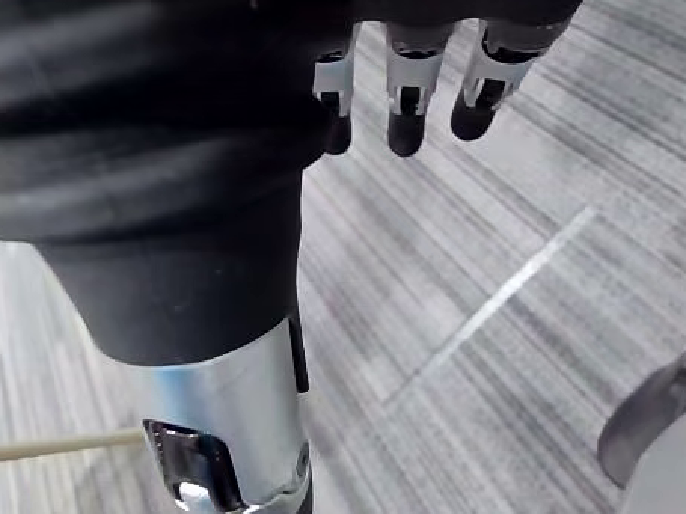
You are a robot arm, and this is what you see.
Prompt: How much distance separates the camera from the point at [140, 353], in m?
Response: approx. 0.064 metres

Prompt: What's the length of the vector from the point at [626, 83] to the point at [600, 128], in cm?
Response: approx. 5.2 centimetres

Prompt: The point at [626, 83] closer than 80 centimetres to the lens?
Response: yes

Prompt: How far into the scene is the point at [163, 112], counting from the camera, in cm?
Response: approx. 5.0 centimetres

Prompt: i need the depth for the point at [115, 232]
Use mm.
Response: approx. 53 millimetres

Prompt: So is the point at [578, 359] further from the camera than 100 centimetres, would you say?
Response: no

